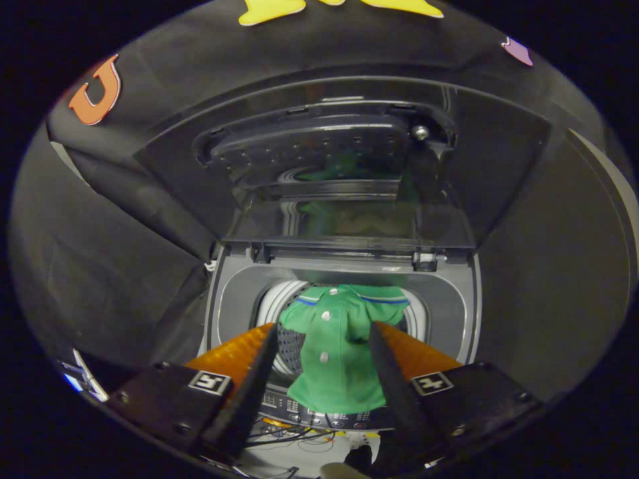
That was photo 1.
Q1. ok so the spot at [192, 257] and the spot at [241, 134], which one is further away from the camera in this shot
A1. I'd go with the spot at [192, 257].

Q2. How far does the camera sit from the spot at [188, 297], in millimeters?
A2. Somewhere near 1044 millimetres.

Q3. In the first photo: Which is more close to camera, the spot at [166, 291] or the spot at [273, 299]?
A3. Pretty sure it's the spot at [273, 299].

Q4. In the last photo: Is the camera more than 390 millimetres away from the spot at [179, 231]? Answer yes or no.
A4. Yes

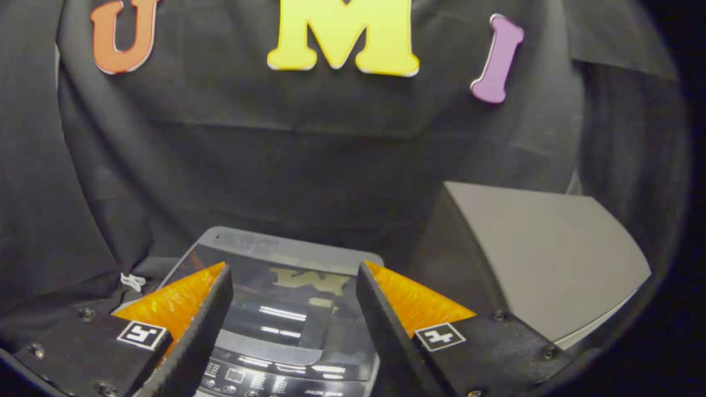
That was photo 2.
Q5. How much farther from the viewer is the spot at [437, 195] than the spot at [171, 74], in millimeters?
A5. The spot at [437, 195] is farther by 261 millimetres.

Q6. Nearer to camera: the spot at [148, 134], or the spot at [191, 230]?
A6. The spot at [148, 134].

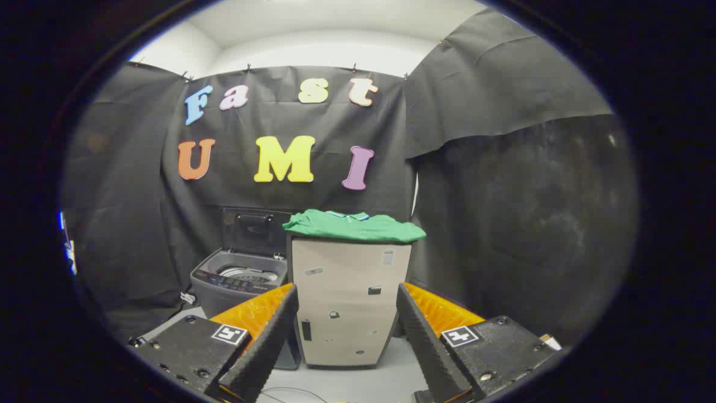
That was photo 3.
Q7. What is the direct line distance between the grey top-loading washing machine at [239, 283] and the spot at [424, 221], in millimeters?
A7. I'd say 976 millimetres.

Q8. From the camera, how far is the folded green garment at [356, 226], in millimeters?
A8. Roughly 602 millimetres.

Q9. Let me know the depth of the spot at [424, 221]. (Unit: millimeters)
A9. Approximately 1060 millimetres.

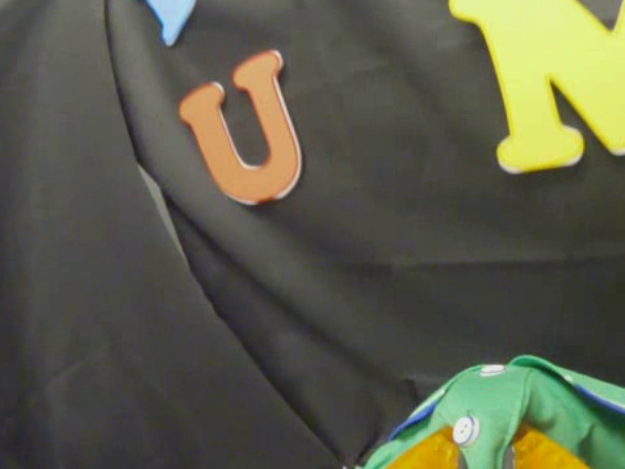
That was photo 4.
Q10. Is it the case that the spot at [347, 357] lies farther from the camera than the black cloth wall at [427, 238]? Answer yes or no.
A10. Yes

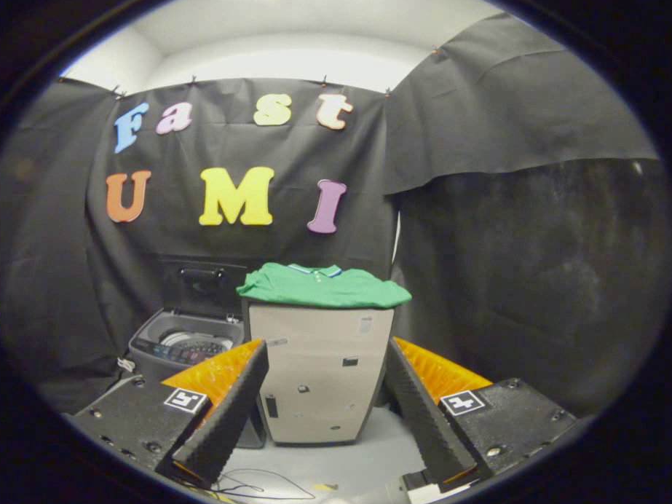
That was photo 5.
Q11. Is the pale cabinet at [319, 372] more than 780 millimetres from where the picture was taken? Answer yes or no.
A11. No

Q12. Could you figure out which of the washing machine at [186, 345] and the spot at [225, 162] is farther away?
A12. The spot at [225, 162] is the farther one.

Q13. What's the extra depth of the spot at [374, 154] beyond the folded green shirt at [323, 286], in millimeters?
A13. Close to 532 millimetres.

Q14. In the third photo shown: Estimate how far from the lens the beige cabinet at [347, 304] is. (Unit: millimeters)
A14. Depth: 551 millimetres.

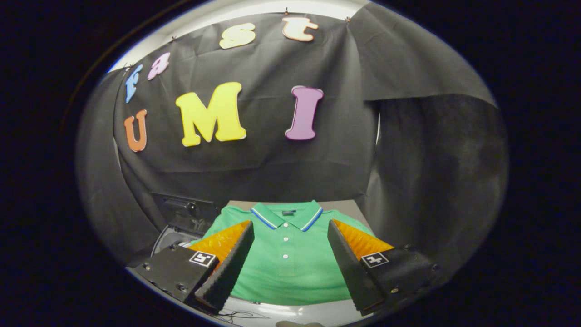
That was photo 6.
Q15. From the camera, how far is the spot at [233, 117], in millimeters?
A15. 585 millimetres.

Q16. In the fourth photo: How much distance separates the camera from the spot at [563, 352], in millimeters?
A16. The camera is 628 millimetres from the spot at [563, 352].

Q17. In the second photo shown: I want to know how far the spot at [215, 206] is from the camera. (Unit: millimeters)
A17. I'd estimate 764 millimetres.

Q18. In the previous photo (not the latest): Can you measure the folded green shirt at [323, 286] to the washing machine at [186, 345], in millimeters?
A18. The distance is about 537 millimetres.

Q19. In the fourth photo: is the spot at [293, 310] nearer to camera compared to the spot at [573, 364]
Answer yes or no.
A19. No

